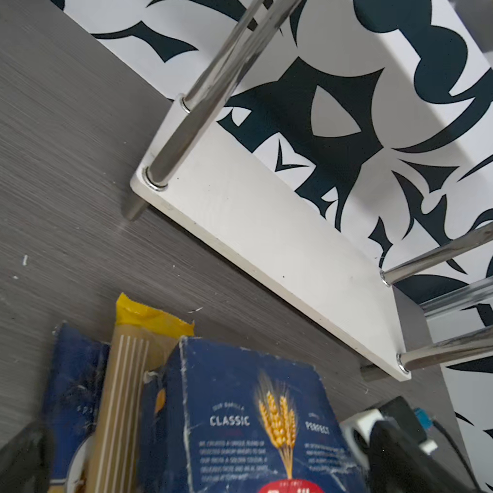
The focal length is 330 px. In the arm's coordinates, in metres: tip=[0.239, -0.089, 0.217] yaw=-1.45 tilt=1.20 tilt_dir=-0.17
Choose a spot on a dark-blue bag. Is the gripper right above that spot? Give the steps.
Dark-blue bag: pixel (74, 396)
Going straight down, the gripper lands at: (26, 487)
Offset right in the picture ≈ 0.011 m
Offset up in the picture ≈ 0.052 m
Picture right, in the arm's axes = (cos(yaw), sin(yaw)) = (cos(-1.45), sin(-1.45)) = (0.121, -0.993)
Picture up, in the arm's axes = (-sin(yaw), cos(yaw)) = (0.993, 0.121)
Move = offset right * picture right + offset up * picture up = 0.011 * (0.121, -0.993) + 0.052 * (0.993, 0.121) = (0.053, -0.005) m
Target = tip + move = (0.239, -0.089) + (0.053, -0.005) = (0.292, -0.094) m
Distance to move = sqrt(0.053^2 + (-0.005)^2) = 0.053 m
Lined up (within 0.02 m)? 0.053 >= 0.02, so no
